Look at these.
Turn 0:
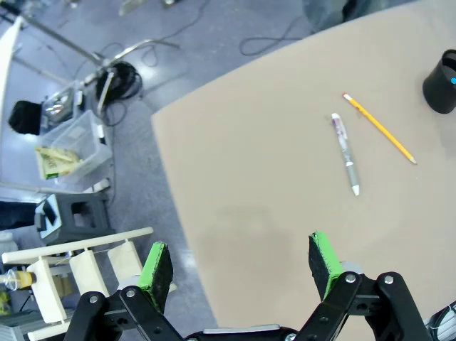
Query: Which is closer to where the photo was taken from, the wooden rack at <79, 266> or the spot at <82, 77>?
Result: the wooden rack at <79, 266>
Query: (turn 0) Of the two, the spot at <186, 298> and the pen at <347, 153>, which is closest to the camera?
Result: the pen at <347, 153>
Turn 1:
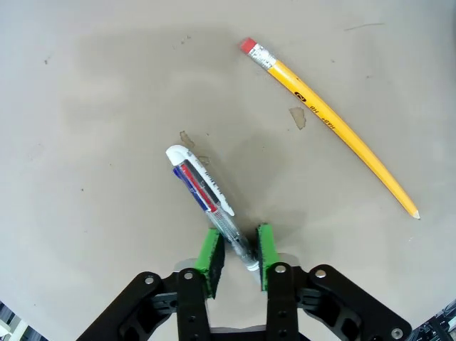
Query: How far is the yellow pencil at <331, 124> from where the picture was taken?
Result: 0.12 metres
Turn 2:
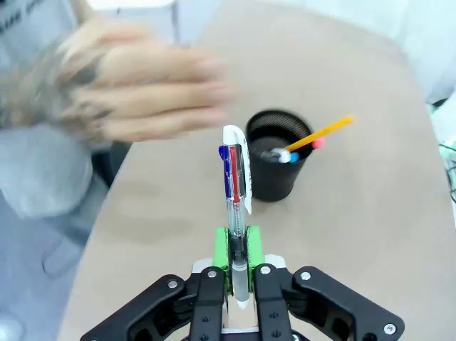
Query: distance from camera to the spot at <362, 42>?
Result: 0.59 metres
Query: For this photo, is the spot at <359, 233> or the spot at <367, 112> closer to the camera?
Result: the spot at <359, 233>
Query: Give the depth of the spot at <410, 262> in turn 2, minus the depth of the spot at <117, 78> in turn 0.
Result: -1.33 metres
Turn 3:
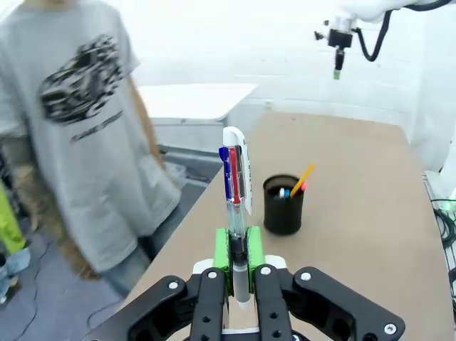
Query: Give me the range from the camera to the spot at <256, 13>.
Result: 1.60 metres
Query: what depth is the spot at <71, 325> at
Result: 1.11 metres
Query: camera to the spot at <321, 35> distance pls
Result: 0.74 metres
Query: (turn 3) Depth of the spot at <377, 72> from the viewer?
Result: 1.47 metres
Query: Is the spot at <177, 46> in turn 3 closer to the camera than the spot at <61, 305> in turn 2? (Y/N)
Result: N
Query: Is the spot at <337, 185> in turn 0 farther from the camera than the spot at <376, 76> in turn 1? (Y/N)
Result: Y
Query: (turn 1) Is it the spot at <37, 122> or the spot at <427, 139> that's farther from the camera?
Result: the spot at <427, 139>
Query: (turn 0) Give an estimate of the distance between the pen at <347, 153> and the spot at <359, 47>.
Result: 0.22 metres
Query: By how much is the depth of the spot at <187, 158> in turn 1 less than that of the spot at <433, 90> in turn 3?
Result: 1.18 metres
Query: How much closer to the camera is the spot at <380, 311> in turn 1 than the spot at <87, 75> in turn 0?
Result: 1.76 metres
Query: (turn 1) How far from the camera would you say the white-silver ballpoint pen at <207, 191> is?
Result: 0.13 metres
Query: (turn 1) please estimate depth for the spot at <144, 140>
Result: 0.13 metres
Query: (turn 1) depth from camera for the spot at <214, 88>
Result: 0.12 metres
